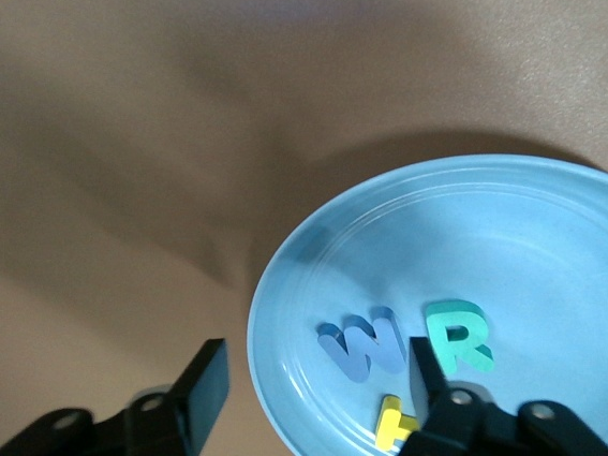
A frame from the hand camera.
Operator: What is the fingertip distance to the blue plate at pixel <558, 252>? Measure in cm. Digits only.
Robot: 10.3
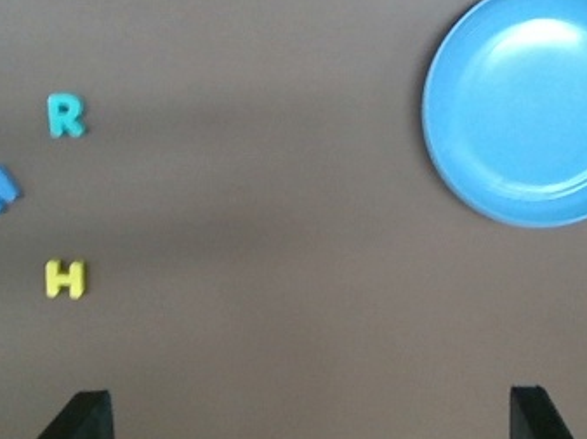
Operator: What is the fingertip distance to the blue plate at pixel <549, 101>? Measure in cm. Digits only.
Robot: 43.0
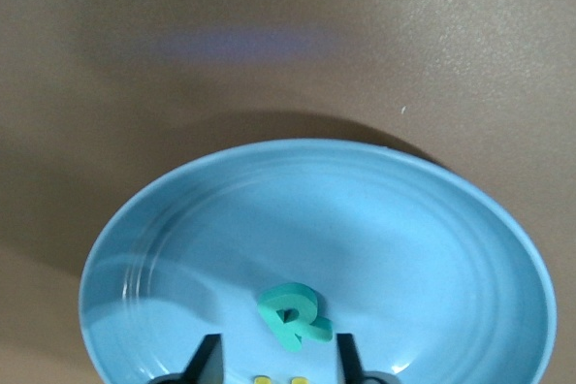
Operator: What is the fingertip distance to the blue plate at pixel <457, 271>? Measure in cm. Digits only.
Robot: 8.4
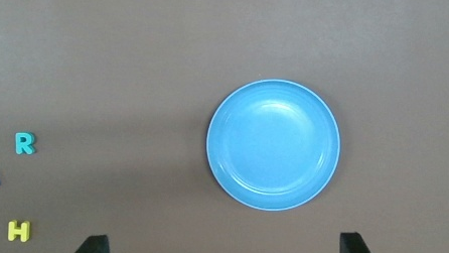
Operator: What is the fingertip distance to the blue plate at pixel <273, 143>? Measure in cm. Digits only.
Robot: 43.7
